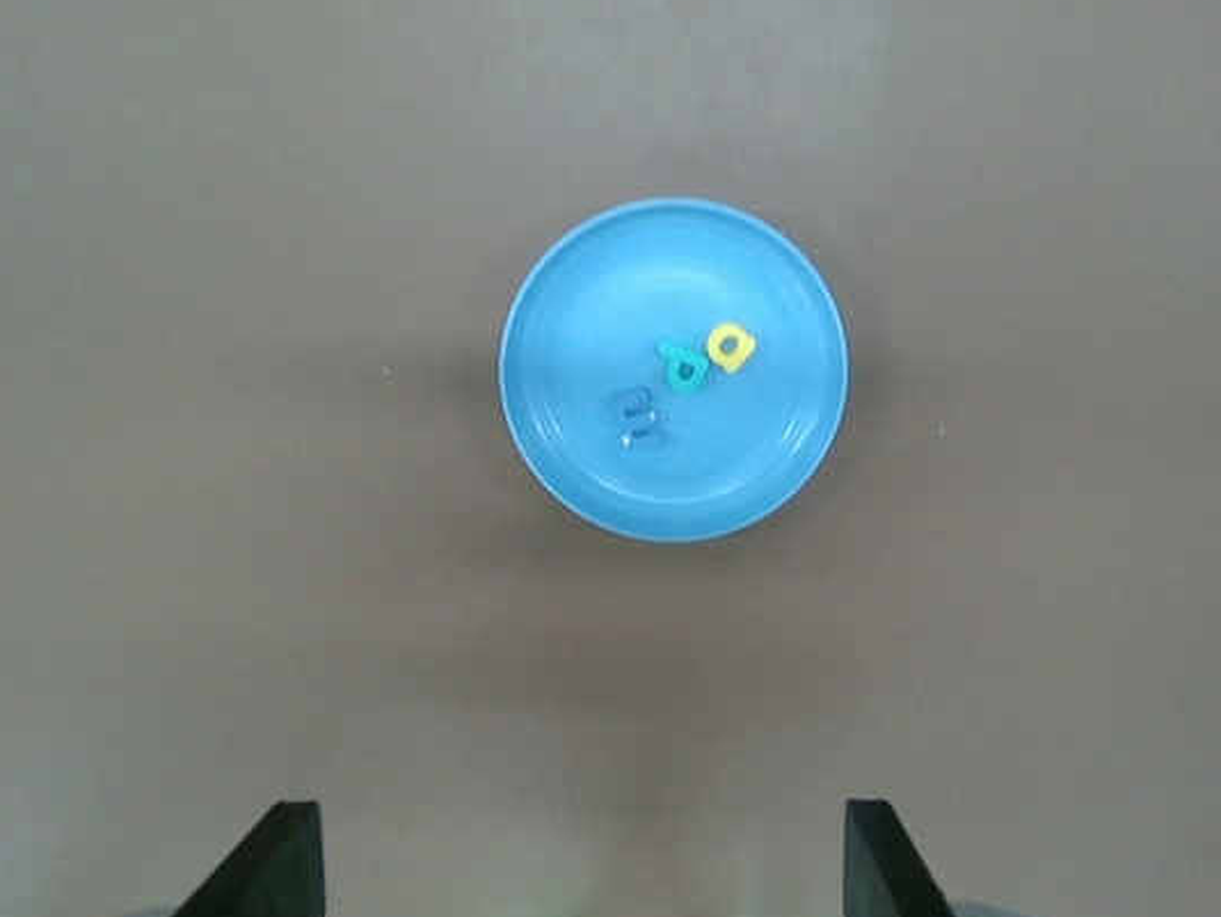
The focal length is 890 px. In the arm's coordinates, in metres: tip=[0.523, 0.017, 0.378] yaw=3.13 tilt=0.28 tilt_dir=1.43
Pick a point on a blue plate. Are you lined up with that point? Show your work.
Blue plate: at (673, 362)
Going straight down, the gripper lands at: (646, 360)
Gap right in the picture ≈ 0.016 m
Gap up in the picture ≈ 0.000 m
Picture right, in the arm's axes = (cos(yaw), sin(yaw)) = (cos(3.13), sin(3.13)) = (-1.000, 0.012)
Picture up, in the arm's axes = (-sin(yaw), cos(yaw)) = (-0.012, -1.000)
Move = gap right · picture right + gap up · picture up = 0.016 · (-1.000, 0.012) + 0.000 · (-0.012, -1.000) = (-0.016, 0.000) m
Goal = tip + move = (0.523, 0.017) + (-0.016, 0.000) = (0.507, 0.017) m
Length of the move = √((-0.016)² + 0.000²) = 0.016 m
Lined up (within 0.02 m)? 0.016 < 0.02, so yes
